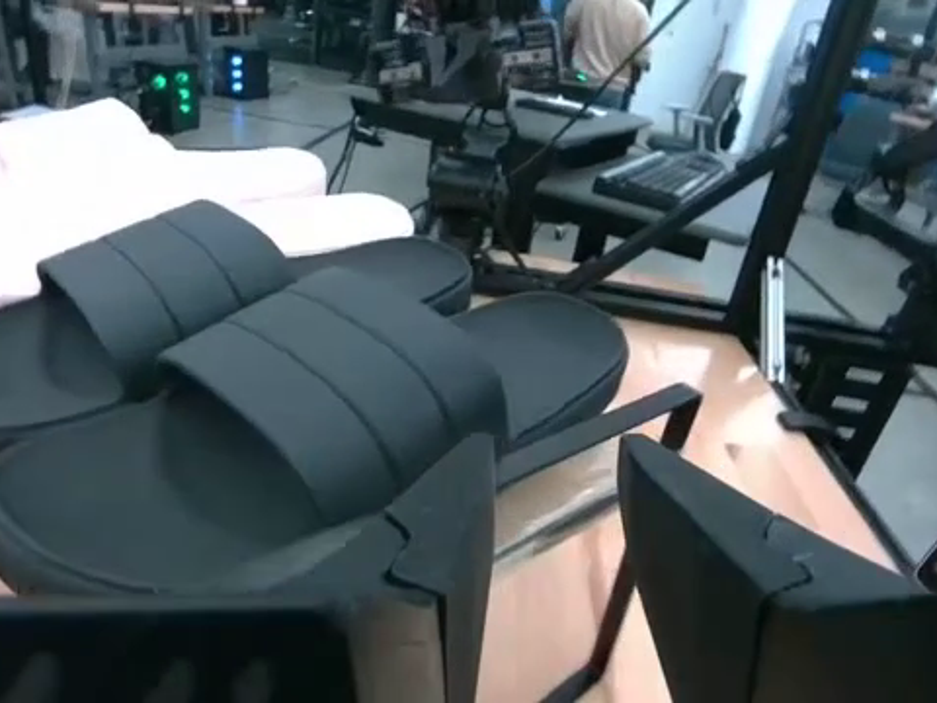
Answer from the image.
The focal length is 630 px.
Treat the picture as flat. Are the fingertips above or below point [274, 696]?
above
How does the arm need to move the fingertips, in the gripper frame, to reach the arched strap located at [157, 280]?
left by 13.7 cm / up by 0.4 cm / forward by 12.6 cm
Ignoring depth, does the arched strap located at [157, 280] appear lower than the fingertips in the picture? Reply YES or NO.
NO
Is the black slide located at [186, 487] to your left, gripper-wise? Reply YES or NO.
YES
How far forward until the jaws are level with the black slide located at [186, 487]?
approximately 6.6 cm
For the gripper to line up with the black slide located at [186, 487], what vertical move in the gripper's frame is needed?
down by 4.5 cm
